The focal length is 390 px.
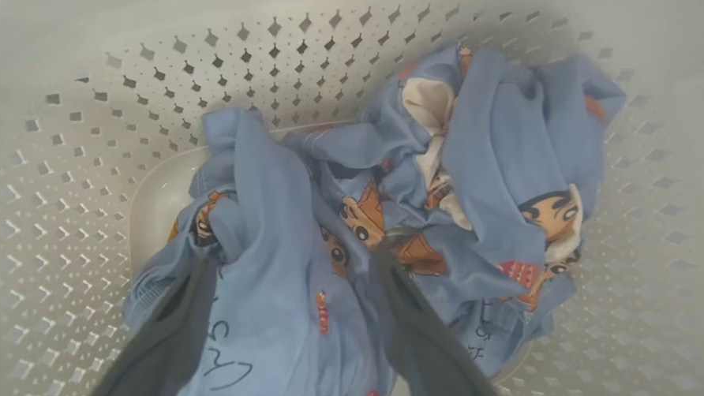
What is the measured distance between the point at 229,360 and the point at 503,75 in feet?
0.460

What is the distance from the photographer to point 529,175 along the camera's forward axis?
13.2 centimetres

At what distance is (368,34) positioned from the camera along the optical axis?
0.484ft

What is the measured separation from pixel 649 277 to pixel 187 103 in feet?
0.684

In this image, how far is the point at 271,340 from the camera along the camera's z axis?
0.418ft

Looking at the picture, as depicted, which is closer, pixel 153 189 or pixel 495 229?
pixel 495 229

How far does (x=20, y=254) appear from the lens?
12.9 centimetres

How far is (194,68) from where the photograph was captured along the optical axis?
0.139 meters

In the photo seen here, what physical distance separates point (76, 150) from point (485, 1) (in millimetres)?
165

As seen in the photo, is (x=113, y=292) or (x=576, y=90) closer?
(x=576, y=90)

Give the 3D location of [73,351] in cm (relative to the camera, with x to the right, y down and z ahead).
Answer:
(-11.5, 6.4, 14.6)

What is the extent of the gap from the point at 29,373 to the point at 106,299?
5.5 centimetres

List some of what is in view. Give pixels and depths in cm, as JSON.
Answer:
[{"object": "clothes", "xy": [272, 312], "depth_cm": 12.8}]

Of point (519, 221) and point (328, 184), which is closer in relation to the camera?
point (519, 221)

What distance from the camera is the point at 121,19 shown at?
106mm

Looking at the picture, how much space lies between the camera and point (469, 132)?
0.449 feet

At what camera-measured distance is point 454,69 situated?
0.503 ft

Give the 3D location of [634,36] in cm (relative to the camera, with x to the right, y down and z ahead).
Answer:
(9.9, -5.7, 14.6)
